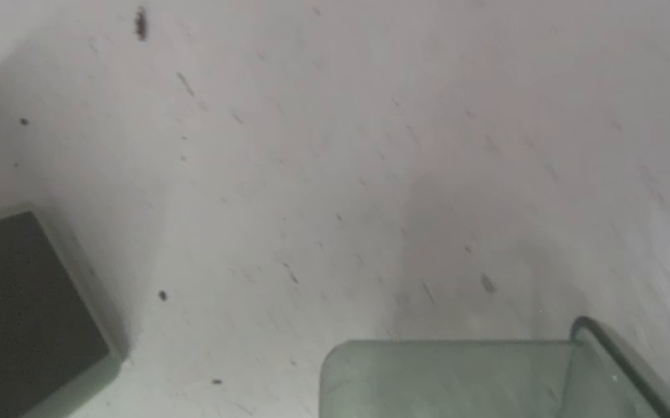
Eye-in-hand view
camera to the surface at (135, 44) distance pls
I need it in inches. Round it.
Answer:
5in
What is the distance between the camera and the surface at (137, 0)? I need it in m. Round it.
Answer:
0.12m
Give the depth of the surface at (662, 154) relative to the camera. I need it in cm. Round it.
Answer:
11cm
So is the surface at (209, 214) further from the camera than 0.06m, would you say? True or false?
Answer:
true
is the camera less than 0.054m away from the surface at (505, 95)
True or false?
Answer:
false
